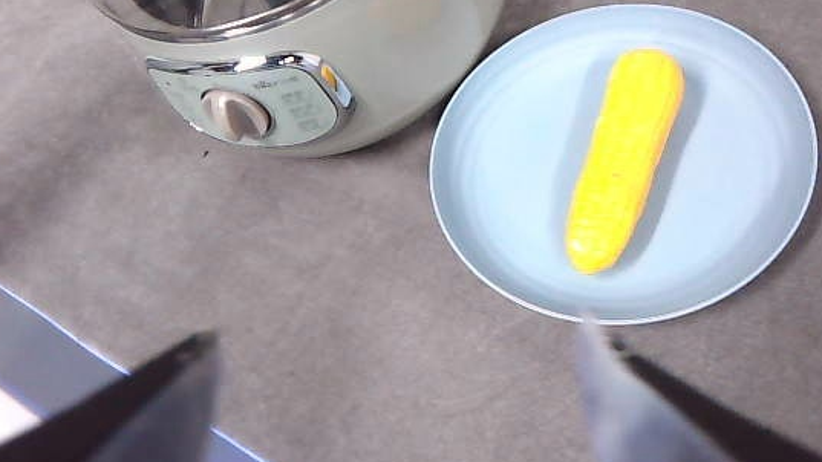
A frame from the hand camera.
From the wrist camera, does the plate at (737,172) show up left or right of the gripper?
right
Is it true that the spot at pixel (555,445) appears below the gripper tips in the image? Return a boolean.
true
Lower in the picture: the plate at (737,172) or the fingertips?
the fingertips
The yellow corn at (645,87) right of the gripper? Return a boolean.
true
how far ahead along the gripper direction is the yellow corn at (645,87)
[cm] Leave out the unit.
25
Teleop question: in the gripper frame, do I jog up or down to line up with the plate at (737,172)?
down
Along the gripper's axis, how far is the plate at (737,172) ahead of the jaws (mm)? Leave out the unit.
234
